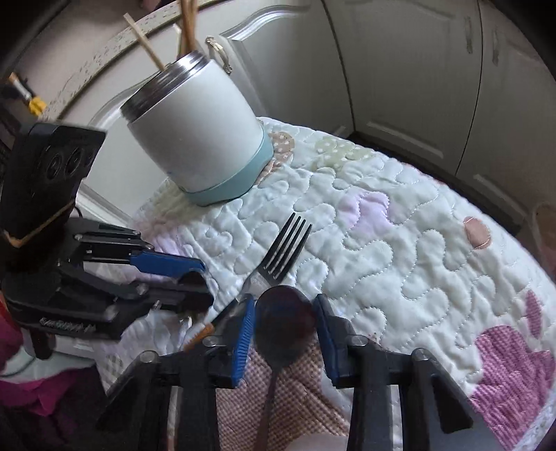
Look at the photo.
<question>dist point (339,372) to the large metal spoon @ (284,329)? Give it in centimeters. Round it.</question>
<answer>6 centimeters</answer>
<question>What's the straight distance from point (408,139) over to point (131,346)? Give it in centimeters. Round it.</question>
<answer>91 centimeters</answer>
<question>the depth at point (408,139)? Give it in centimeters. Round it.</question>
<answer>61 centimeters</answer>
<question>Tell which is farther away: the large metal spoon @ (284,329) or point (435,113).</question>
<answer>point (435,113)</answer>
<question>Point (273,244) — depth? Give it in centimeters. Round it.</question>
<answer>15 centimeters</answer>
